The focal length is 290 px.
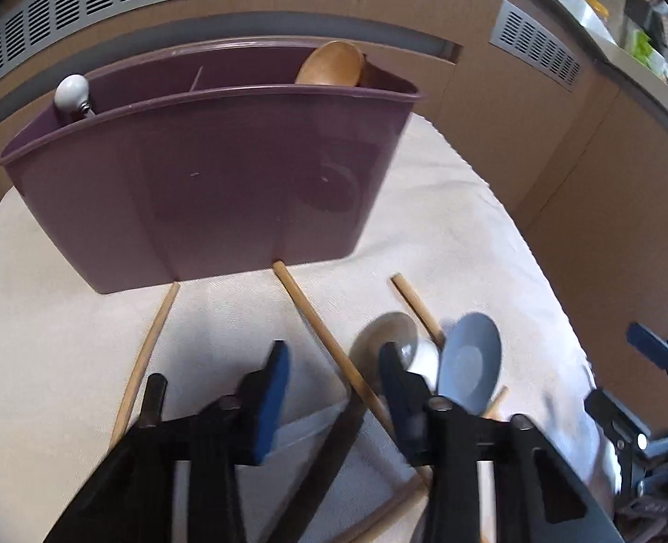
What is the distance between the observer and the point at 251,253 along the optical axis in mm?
144

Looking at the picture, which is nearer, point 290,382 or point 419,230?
point 290,382

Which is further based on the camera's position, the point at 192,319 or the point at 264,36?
the point at 264,36

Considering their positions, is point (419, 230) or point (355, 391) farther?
point (419, 230)

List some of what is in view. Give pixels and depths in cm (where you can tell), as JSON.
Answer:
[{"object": "rounded wooden spoon", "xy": [332, 65], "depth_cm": 12.4}, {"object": "metal spoon", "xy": [390, 338]}, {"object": "wooden chopstick", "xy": [327, 340], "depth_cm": 13.9}, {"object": "utensil holder", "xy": [221, 196], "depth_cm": 10.7}, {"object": "white spoon", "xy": [427, 358], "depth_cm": 14.1}, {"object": "smooth grey-blue plastic spoon", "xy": [471, 361], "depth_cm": 13.7}]

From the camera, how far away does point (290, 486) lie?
9.9cm

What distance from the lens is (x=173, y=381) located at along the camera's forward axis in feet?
0.38

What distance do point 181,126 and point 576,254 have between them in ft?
2.48

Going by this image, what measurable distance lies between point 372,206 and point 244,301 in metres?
0.08

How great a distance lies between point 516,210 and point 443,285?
65.2cm

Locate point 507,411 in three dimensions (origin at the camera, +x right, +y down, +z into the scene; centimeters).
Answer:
(10.1, 8.1, 12.9)

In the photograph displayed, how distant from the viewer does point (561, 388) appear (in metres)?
0.13

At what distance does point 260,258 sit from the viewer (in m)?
0.15

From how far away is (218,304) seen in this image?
14.3 cm

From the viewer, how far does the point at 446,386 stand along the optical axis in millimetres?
130

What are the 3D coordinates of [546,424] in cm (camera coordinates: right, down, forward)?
(13.4, 9.6, 12.3)

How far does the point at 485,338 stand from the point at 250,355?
0.12 meters

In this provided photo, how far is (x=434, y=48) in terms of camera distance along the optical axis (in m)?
0.26
